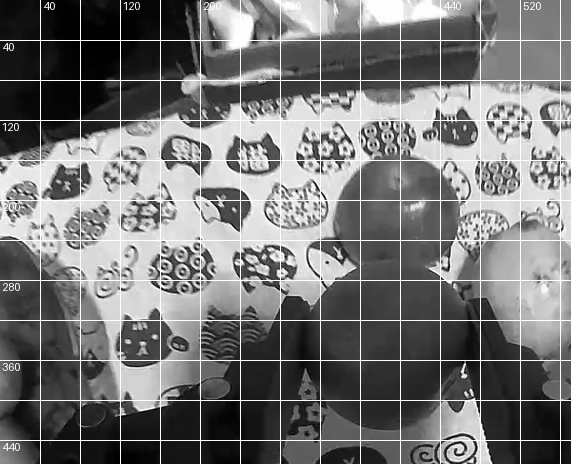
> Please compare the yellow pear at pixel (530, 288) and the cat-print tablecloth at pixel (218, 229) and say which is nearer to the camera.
the yellow pear
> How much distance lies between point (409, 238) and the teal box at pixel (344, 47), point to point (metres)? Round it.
0.28m
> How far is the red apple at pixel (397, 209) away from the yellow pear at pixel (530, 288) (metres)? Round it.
0.08m
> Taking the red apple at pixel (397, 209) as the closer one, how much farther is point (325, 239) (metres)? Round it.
0.05m
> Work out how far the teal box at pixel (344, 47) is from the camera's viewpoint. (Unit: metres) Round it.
0.43m
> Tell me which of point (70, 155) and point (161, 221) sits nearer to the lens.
point (161, 221)
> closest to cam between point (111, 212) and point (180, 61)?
point (111, 212)
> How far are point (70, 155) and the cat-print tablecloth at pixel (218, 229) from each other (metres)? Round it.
0.15m
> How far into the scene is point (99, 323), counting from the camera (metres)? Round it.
0.25m
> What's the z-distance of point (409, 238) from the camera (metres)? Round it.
0.23m
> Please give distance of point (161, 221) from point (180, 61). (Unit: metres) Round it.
0.52m
